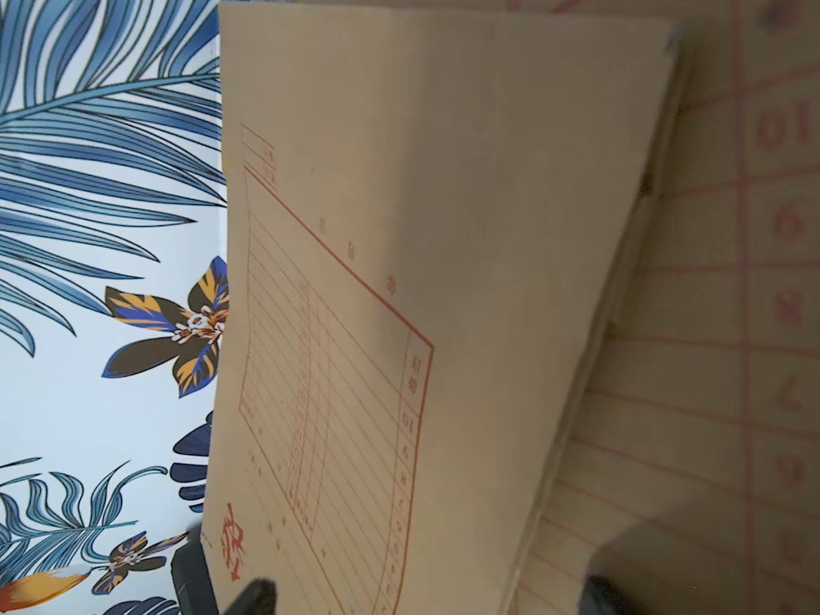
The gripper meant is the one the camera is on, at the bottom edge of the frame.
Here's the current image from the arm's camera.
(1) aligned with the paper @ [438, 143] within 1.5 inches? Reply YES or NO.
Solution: NO
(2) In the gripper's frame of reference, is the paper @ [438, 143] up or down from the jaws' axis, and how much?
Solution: 3.0 inches up.
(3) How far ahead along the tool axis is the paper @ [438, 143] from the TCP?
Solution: Approx. 1.9 inches.
